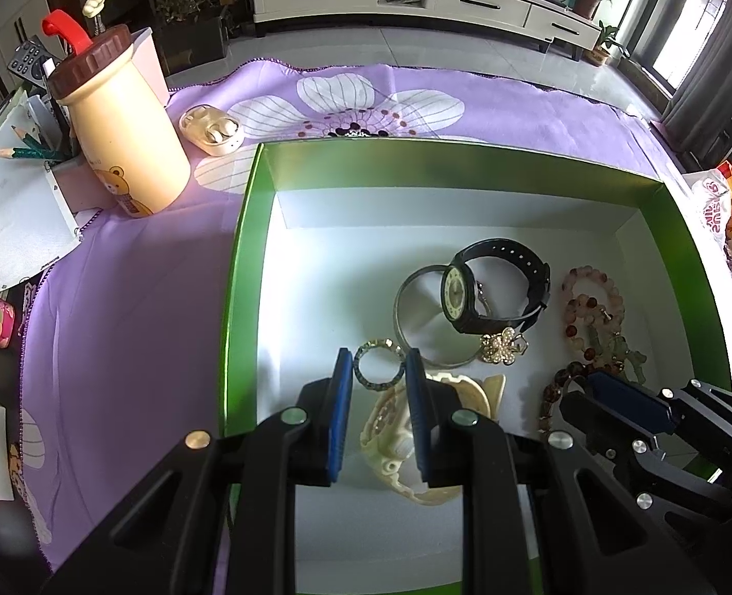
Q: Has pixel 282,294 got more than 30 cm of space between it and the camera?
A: no
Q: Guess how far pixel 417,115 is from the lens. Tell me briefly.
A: Depth: 24.4 cm.
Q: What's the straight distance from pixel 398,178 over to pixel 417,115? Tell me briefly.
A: 13.6 cm
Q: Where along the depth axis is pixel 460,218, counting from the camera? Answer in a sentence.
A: The depth is 19.1 cm.
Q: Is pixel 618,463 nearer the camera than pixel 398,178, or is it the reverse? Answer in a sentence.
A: Pretty sure it's pixel 618,463.
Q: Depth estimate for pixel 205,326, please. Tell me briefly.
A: Estimated at 16.8 cm.
